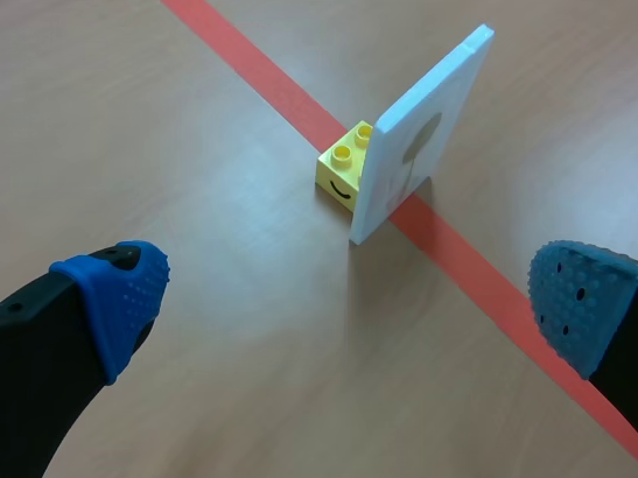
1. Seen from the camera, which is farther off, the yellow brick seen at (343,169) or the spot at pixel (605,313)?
the yellow brick seen at (343,169)
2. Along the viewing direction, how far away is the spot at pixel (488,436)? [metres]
I'd estimate 0.181 metres.
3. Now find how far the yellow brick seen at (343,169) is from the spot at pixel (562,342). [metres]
It's about 0.120 metres.
